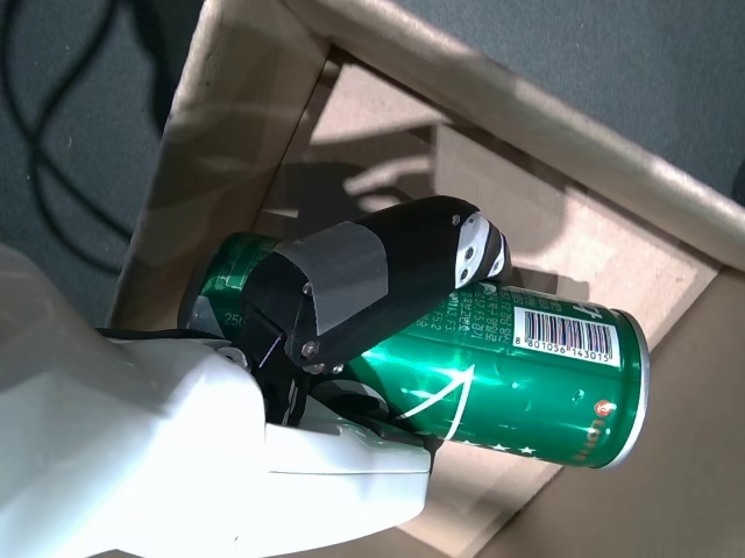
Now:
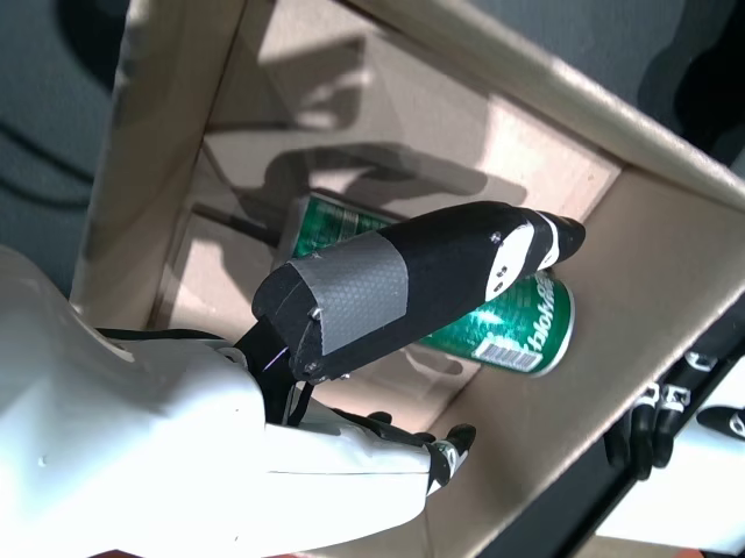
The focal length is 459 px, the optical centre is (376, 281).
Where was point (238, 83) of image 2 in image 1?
[298, 165]
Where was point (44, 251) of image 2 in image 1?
[98, 316]
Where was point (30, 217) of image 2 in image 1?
[91, 283]
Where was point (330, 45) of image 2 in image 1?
[392, 132]
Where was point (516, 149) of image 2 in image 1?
[589, 243]
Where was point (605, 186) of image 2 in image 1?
[697, 289]
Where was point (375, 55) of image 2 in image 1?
[439, 143]
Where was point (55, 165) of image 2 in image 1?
[119, 235]
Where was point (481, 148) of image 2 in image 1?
[548, 240]
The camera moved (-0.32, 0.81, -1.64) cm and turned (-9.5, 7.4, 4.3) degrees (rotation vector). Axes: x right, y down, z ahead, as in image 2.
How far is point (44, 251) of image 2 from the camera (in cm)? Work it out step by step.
Same point in image 1: (98, 316)
Lens distortion: small
Without the rotation = (98, 316) rotated by (9.5, -7.4, -4.3) degrees = (11, 264)
Parallax in x = 11 - 44 = -33 px
Pixels from centre = 11 - 376 = -365 px
Depth = (focal length * move right - pixels from centre * move ahead) / parallax = (459 * (-0.32) - (-365) * (-1.64)) / (-33) = (-146.88 - 598.6) / (-33) = -745.48 / (-33) = 22.6 cm
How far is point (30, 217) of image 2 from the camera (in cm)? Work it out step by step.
Same point in image 1: (91, 283)
Lens distortion: small
Without the rotation = (91, 283) rotated by (9.5, -7.4, -4.3) degrees = (-4, 229)
Parallax in x = -4 - 30 = -34 px
Pixels from centre = -4 - 376 = -380 px
Depth = (focal length * move right - pixels from centre * move ahead) / parallax = (459 * (-0.32) - (-380) * (-1.64)) / (-34) = (-146.88 - 623.2) / (-34) = -770.08 / (-34) = 22.6 cm
